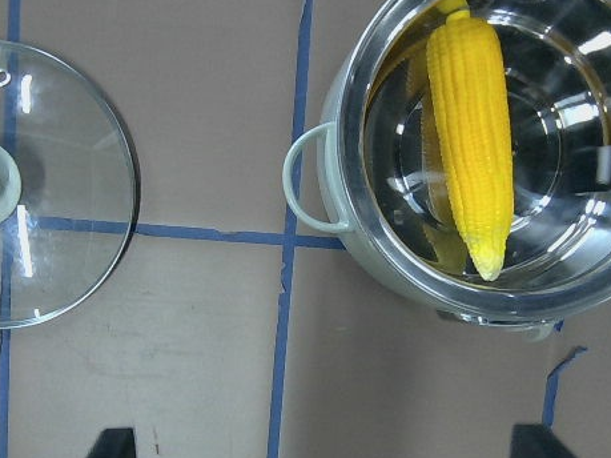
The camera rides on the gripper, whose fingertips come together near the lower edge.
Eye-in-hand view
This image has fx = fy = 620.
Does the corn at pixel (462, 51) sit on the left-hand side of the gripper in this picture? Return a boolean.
False
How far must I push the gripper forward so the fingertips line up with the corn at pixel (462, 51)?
12.0 inches.
